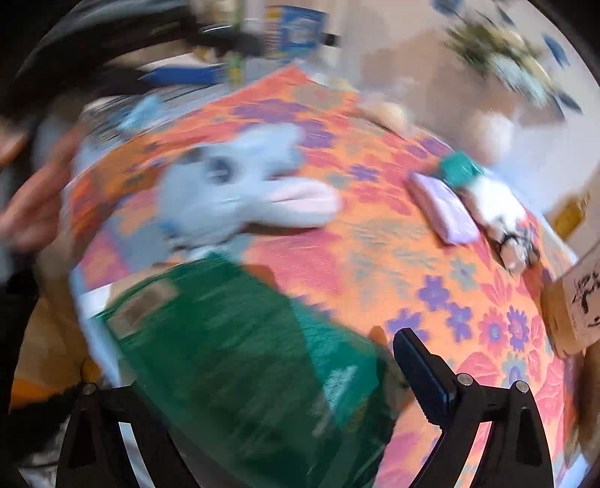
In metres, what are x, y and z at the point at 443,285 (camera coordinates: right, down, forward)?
(0.101, 0.015, 0.145)

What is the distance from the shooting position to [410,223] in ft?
0.576

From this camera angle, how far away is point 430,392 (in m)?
0.068

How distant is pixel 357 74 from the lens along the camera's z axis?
38.4 cm

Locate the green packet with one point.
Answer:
[247, 360]

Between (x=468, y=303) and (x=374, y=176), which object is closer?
(x=468, y=303)

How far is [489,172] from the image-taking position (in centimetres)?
27.7

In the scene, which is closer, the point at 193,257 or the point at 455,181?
the point at 193,257

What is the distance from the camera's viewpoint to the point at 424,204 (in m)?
0.181

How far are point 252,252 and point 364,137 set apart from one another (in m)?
0.222

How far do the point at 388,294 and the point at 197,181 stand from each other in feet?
0.445

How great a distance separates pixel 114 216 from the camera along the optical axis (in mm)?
154

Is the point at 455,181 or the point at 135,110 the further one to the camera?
the point at 135,110

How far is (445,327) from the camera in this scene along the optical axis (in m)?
0.128

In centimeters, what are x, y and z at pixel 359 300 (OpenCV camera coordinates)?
(3.4, 2.1, 13.4)

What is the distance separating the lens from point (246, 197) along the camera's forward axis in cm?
13.0

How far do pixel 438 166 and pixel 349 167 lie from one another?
0.342ft

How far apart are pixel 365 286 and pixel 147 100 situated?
41.4 cm
